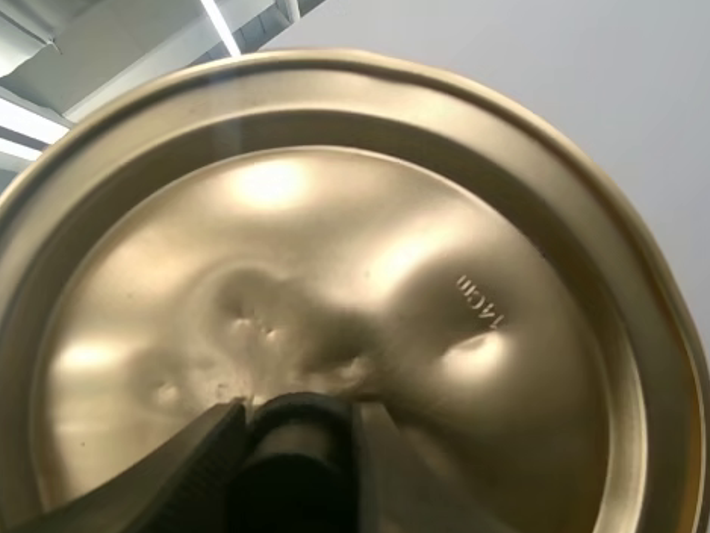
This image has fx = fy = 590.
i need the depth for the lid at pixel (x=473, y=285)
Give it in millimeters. 149 mm
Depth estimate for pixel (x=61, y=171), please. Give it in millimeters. 149 mm
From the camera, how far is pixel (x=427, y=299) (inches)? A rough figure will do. 6 in
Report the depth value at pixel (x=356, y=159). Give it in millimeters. 153 mm
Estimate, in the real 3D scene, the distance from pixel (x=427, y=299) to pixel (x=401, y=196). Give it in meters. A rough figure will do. 0.03 m
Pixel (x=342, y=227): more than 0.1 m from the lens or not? Yes
